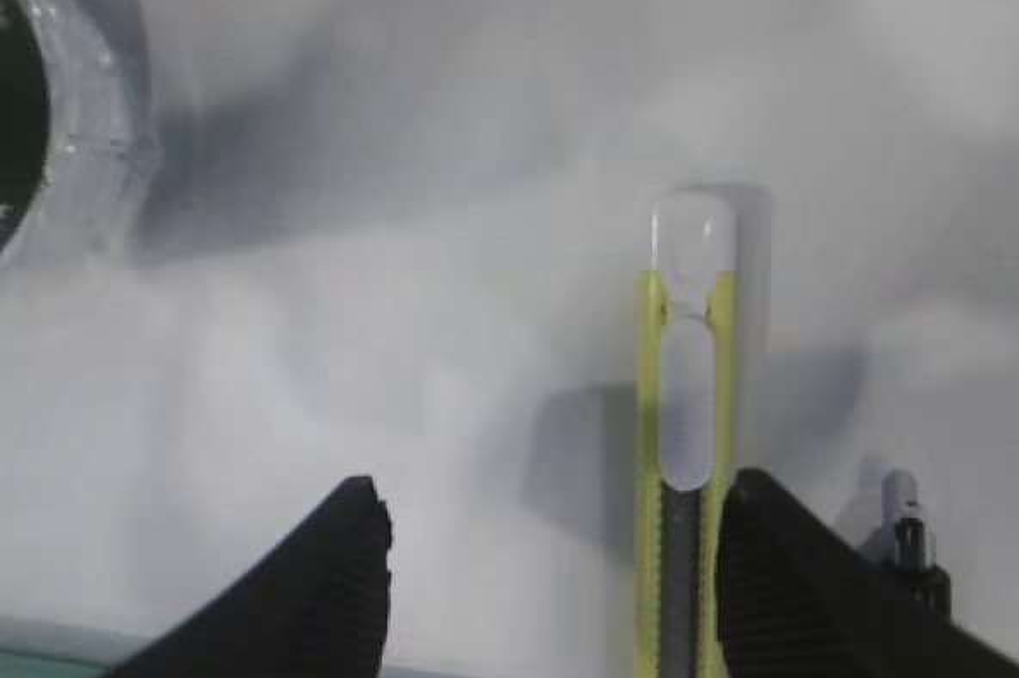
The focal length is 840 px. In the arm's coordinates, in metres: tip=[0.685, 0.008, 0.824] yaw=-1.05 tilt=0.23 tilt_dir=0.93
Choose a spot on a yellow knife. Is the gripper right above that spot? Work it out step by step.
Yellow knife: at (689, 456)
Going straight down, the gripper lands at: (557, 426)
Gap right in the image ≈ 0.022 m
Gap up in the image ≈ -0.001 m
Image right, in the arm's axes = (cos(yaw), sin(yaw)) = (cos(-1.05), sin(-1.05)) = (0.498, -0.867)
Image up, in the arm's axes = (-sin(yaw), cos(yaw)) = (0.867, 0.498)
Move = gap right × image right + gap up × image up = 0.022 × (0.498, -0.867) + (-0.001) × (0.867, 0.498) = (0.010, -0.020) m
New position = tip + move = (0.685, 0.008) + (0.010, -0.020) = (0.695, -0.012) m
Length of the move = √(0.010² + (-0.020)²) = 0.022 m
Lined up (within 0.02 m)? 0.022 ≥ 0.02, so no
